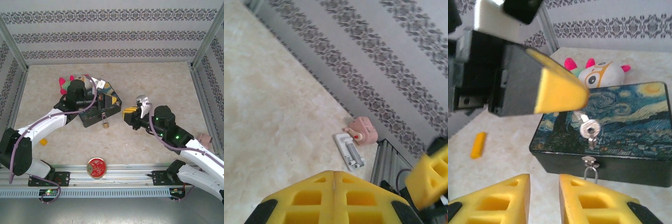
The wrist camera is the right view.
For the tool tip to get to the key located at (588, 126), move it 3 cm to the right, 0 cm up and 5 cm forward.
